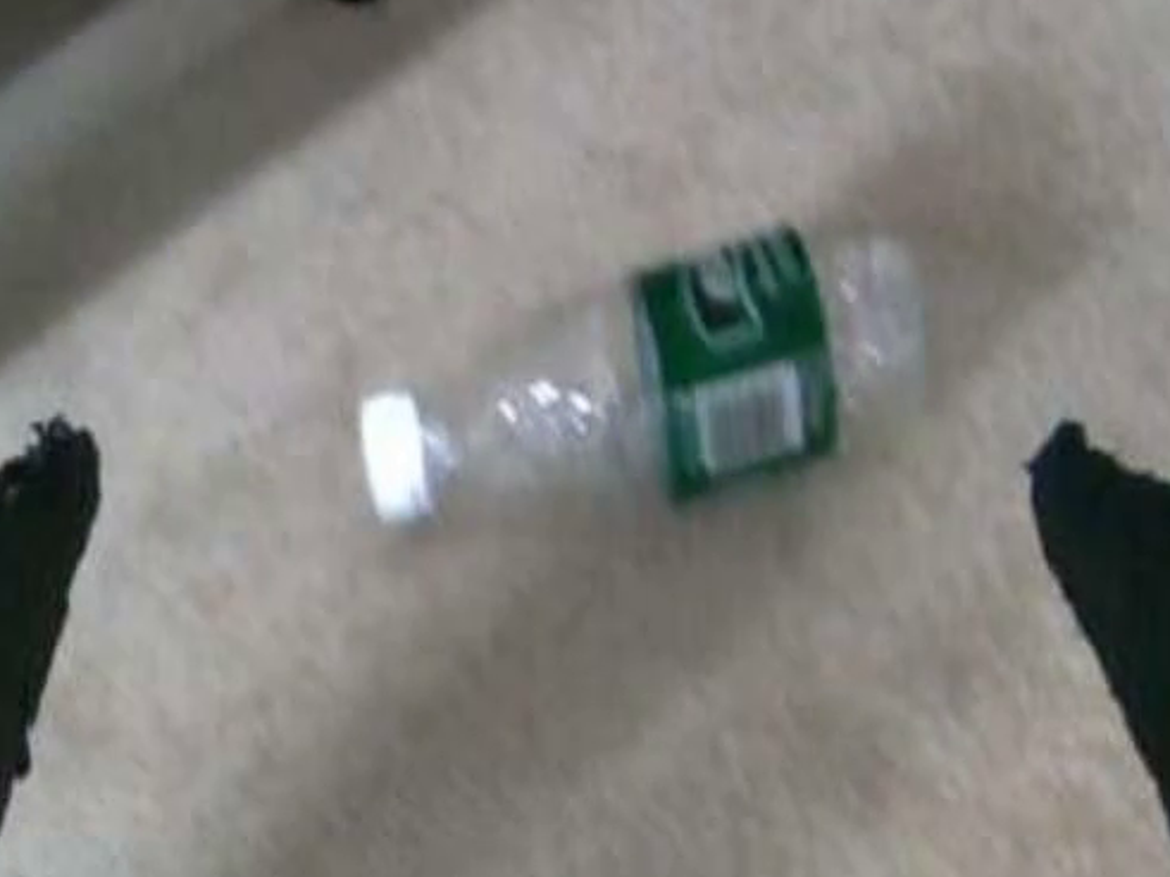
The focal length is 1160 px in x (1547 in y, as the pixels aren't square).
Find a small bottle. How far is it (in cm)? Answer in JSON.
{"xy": [735, 363], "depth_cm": 35.7}
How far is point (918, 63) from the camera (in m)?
0.491
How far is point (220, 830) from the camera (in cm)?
36.2
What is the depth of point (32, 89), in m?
0.575
